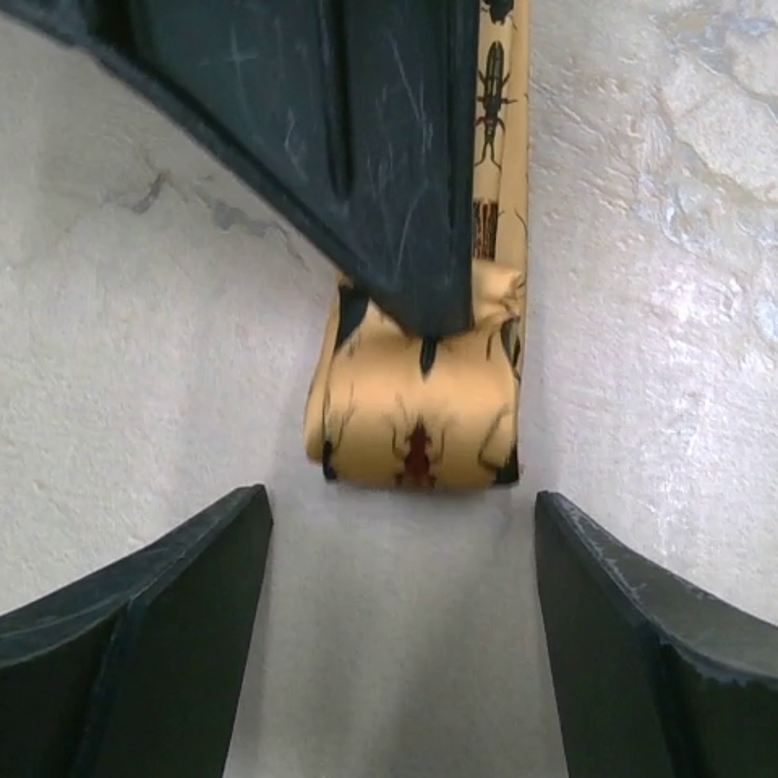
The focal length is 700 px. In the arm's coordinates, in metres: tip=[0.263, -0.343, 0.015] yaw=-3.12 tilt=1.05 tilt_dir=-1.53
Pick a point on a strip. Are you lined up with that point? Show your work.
Strip: pixel (412, 406)
Where the gripper would land, going straight down: (401, 508)
Error right in the image: about 0.003 m
Error up in the image: about 0.018 m
Image right, in the arm's axes = (cos(yaw), sin(yaw)) = (cos(-3.12), sin(-3.12)) = (-1.000, -0.022)
Image up, in the arm's axes = (-sin(yaw), cos(yaw)) = (0.022, -1.000)
Move = error right * image right + error up * image up = 0.003 * (-1.000, -0.022) + 0.018 * (0.022, -1.000) = (-0.003, -0.018) m
Target = tip + move = (0.263, -0.343) + (-0.003, -0.018) = (0.260, -0.361) m
Length of the move = sqrt((-0.003)^2 + (-0.018)^2) = 0.018 m
Lined up (within 0.02 m)? 0.018 < 0.02, so yes
